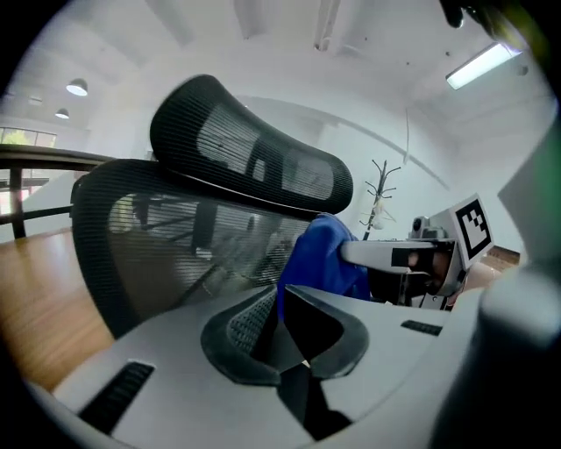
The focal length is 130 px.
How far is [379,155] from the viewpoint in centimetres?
129.6

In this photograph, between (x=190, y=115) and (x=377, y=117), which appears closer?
(x=190, y=115)

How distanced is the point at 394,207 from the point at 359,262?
187.0cm

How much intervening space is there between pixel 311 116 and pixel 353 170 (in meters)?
0.83

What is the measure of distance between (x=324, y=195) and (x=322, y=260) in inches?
6.80

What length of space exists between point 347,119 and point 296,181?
66.89 inches

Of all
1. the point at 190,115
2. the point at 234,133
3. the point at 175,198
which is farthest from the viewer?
the point at 234,133

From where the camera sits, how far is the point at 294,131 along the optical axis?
1.35 meters

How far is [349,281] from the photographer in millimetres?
146

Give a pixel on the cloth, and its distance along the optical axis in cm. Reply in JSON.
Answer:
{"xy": [321, 260], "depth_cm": 14.3}

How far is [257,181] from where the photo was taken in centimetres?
19.8

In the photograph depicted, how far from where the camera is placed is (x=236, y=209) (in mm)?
193

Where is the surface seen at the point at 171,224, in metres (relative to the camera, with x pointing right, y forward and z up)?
(-0.131, 0.135, -0.004)

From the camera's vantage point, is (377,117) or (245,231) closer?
(245,231)

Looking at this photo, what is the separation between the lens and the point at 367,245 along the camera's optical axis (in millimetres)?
126

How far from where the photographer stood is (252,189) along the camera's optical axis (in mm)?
195

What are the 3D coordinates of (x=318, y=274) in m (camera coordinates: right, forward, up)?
(0.045, 0.141, -0.060)

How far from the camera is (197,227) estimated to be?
0.16 m
